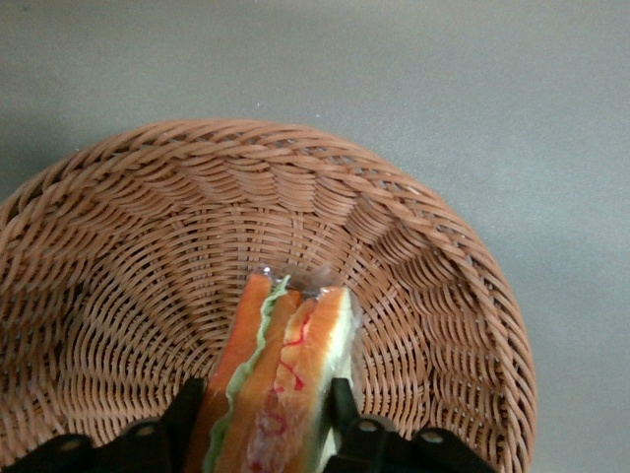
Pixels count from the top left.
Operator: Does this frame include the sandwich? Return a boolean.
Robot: True
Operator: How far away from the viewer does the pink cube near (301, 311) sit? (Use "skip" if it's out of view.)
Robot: skip
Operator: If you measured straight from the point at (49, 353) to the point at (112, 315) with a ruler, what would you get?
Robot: 3.8 cm
